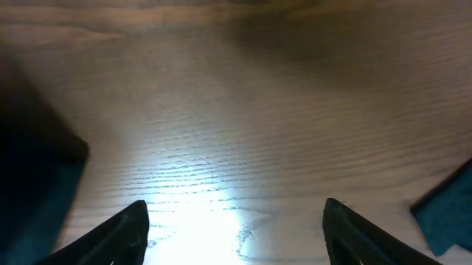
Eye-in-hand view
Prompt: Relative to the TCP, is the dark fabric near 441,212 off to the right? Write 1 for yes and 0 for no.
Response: 1

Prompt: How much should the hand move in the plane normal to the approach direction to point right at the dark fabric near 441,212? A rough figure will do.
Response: You'd move 8 in right and 4 in down.

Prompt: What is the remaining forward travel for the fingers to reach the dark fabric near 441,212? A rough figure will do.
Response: 4 in along the approach axis.

